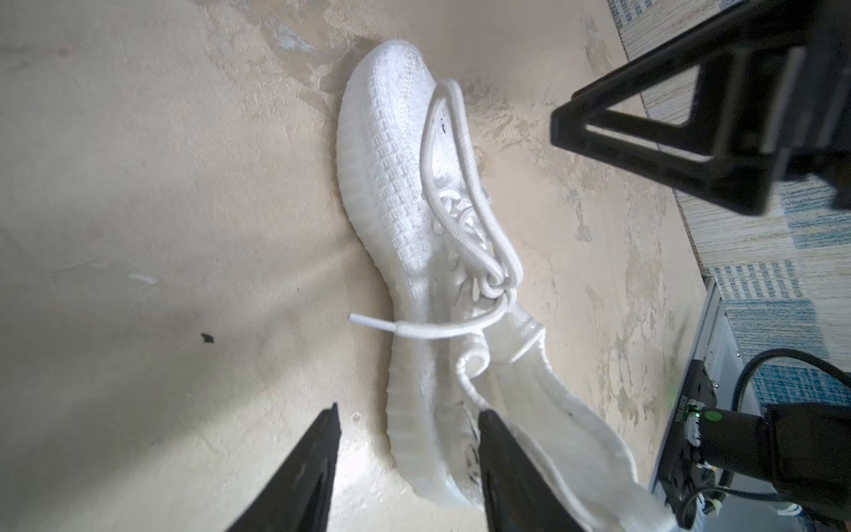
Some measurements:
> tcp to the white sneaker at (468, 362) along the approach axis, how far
Approx. 3.1 cm.
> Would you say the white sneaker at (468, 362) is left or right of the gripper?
Right.
